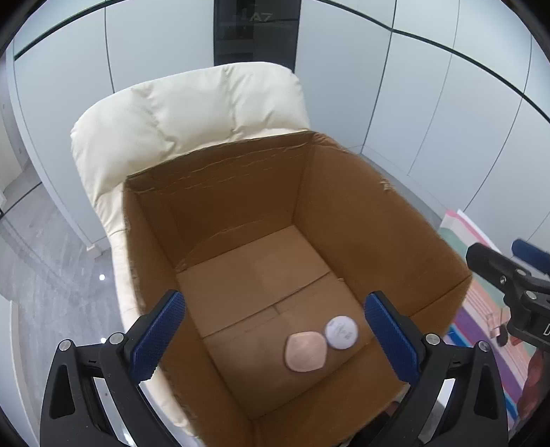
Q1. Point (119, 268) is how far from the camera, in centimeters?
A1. 25 cm.

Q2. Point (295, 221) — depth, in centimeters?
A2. 45 cm.

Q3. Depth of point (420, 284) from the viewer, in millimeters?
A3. 223 mm.

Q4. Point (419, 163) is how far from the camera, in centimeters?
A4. 116 cm.

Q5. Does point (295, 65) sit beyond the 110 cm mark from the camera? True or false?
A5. False.

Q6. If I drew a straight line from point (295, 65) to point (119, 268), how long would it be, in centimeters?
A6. 100 cm.

